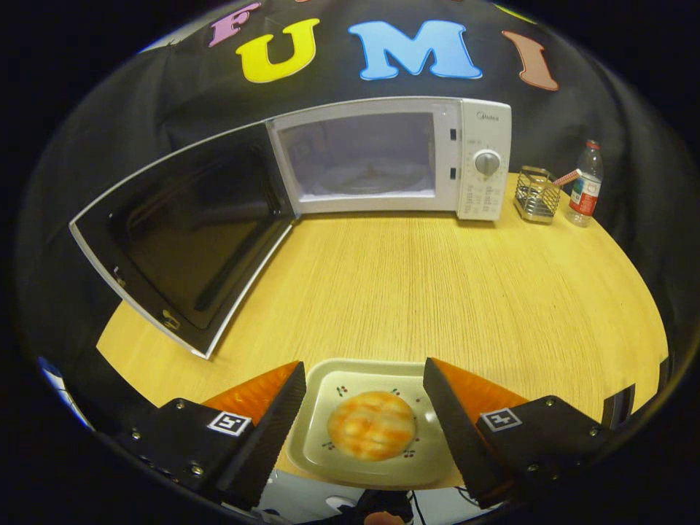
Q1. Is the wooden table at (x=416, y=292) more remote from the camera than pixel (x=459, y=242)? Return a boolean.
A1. false

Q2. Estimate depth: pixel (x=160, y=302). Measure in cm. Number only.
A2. 19.1

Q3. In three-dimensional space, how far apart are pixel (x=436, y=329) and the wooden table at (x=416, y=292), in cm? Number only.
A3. 6.8

